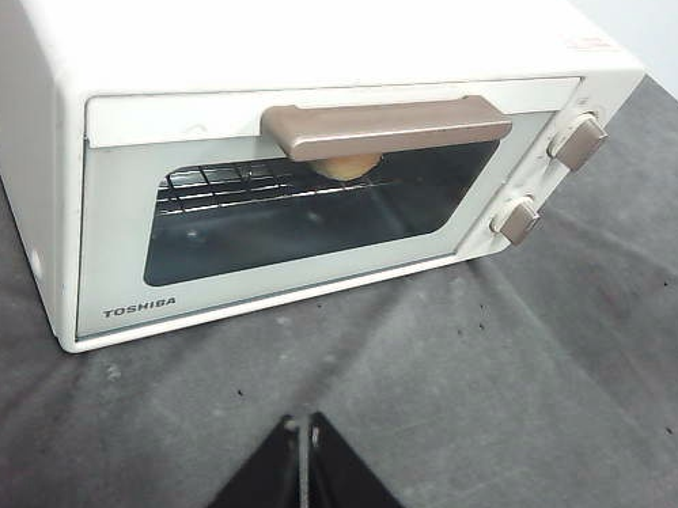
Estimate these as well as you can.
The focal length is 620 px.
Wider than 2 inches? I mean the handle. (Y/N) -> N
